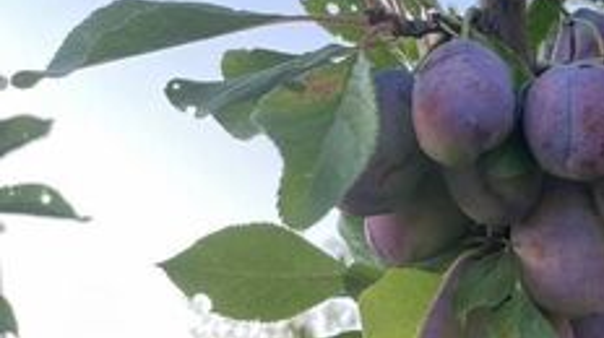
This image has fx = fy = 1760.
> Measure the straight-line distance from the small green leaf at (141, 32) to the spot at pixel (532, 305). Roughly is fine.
0.16 meters
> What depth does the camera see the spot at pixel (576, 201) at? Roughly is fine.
0.60 meters
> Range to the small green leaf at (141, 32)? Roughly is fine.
0.59 meters
